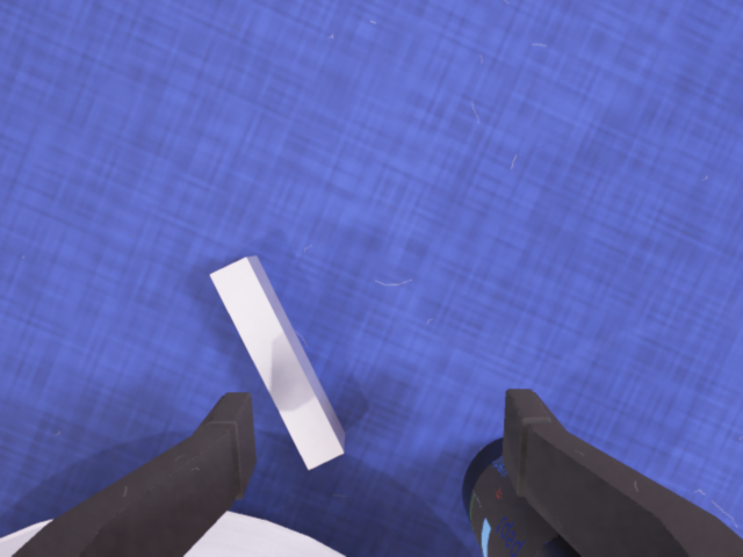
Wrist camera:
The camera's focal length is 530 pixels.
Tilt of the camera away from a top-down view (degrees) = 5
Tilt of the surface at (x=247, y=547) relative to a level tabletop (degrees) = 35
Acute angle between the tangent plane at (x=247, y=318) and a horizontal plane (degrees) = 0
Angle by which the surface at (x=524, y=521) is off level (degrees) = 90
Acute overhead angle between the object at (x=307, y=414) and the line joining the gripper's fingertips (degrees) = 65
